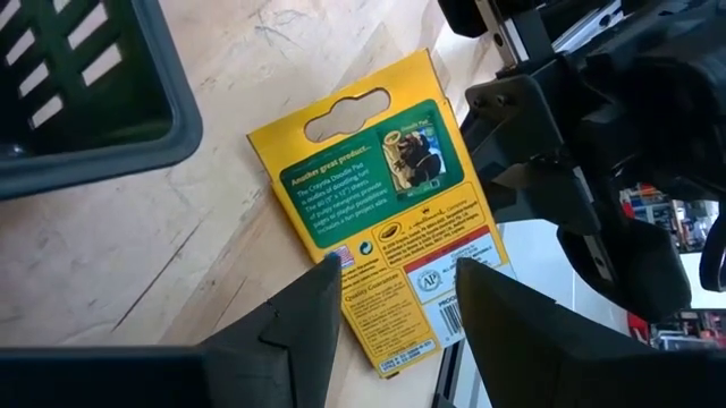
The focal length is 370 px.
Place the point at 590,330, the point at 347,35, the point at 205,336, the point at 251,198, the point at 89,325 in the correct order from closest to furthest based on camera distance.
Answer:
the point at 590,330 < the point at 89,325 < the point at 205,336 < the point at 251,198 < the point at 347,35

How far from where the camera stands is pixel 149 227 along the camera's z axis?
0.343ft

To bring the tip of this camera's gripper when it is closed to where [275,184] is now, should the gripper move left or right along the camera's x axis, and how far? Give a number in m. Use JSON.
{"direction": "left", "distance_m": 0.043}

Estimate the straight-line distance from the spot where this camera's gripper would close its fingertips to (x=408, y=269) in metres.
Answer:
0.039

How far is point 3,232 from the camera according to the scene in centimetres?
8.2

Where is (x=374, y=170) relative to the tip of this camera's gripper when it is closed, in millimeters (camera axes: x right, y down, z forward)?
(-7, -33, 27)

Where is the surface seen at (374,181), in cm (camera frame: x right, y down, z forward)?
(0.3, -1.0, 13.7)

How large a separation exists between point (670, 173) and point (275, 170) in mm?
148

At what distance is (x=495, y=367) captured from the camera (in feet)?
0.266

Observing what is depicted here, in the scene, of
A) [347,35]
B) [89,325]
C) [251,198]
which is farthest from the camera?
[347,35]

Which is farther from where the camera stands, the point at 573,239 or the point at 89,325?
the point at 573,239

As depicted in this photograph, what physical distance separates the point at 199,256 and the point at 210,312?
1.8 centimetres

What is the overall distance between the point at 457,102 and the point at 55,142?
0.255 metres

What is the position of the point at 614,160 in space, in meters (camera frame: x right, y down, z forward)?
(0.095, -0.018, 0.139)

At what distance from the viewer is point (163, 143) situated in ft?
0.193

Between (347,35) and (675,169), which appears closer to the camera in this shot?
(675,169)

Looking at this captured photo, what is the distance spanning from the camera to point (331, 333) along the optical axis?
89mm

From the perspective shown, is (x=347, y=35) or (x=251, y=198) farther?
(x=347, y=35)

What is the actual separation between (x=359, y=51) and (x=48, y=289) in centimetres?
16.7

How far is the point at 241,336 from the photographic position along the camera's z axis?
61mm

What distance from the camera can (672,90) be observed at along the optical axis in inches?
4.75

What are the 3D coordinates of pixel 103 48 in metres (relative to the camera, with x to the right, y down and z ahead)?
(-0.049, -0.030, 0.067)

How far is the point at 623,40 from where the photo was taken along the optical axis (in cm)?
13.5

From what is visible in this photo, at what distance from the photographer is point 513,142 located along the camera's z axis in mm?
147

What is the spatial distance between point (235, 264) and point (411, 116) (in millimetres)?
80

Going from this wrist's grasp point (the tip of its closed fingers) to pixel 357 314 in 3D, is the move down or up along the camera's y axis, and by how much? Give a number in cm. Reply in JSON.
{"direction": "down", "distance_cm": 2.5}

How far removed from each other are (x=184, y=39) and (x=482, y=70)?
0.282m
